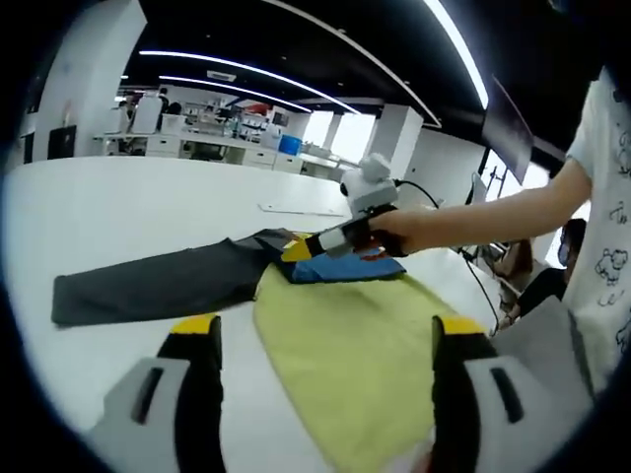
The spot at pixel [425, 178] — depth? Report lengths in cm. 472.6cm
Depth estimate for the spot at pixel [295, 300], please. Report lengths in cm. 27.0cm
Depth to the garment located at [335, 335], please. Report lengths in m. 0.232m
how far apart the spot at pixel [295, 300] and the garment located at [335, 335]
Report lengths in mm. 74mm
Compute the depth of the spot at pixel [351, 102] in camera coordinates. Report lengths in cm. 512.5cm
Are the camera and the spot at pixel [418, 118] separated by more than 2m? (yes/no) yes
